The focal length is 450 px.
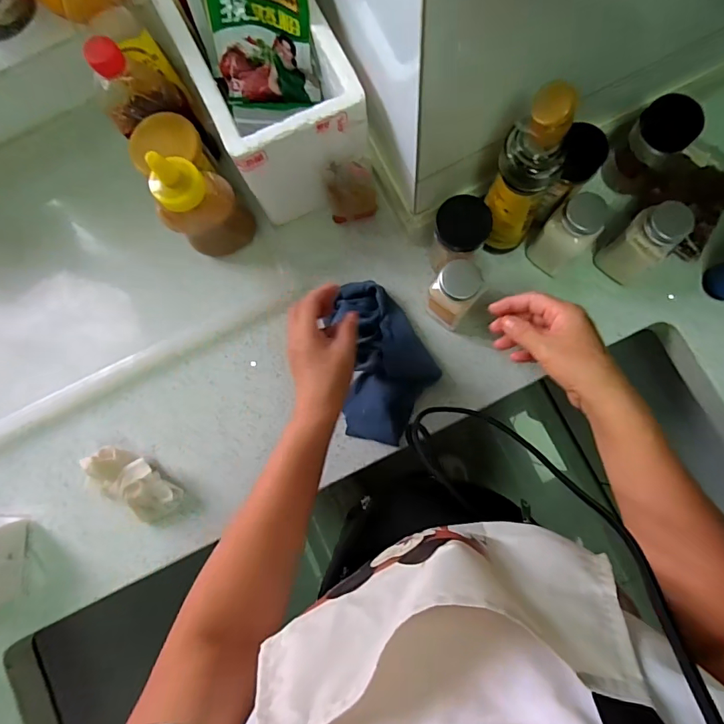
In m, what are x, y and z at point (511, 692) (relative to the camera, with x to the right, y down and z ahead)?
(0.069, 0.152, 0.207)

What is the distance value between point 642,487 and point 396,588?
0.22 meters

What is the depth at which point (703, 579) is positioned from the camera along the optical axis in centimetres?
31.2

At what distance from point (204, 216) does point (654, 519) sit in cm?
50.9

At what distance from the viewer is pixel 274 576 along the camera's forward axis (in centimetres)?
36.4

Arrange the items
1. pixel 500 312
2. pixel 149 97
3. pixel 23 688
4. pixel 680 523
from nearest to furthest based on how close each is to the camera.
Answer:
pixel 680 523 < pixel 500 312 < pixel 149 97 < pixel 23 688

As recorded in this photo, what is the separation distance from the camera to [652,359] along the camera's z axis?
69.1 centimetres

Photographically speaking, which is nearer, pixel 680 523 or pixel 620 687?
pixel 620 687

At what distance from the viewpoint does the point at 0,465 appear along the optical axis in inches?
23.43

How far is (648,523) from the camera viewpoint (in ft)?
1.12

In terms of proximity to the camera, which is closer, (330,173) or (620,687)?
(620,687)

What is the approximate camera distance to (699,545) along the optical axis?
317 mm

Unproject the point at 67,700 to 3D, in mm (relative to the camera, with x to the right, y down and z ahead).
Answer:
(-383, 441, 609)

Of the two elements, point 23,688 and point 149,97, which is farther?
point 23,688

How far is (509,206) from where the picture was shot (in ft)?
1.51

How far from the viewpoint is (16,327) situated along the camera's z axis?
0.68 meters

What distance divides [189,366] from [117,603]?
37.1 centimetres

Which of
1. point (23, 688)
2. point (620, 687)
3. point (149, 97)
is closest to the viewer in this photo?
point (620, 687)

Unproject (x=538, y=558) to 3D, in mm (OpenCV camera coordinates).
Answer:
(117, 130, 298)

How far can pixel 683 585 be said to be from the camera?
1.050 ft

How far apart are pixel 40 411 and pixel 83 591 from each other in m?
0.23

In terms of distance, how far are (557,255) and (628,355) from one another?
0.33 metres

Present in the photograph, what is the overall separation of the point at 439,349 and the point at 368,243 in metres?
0.17
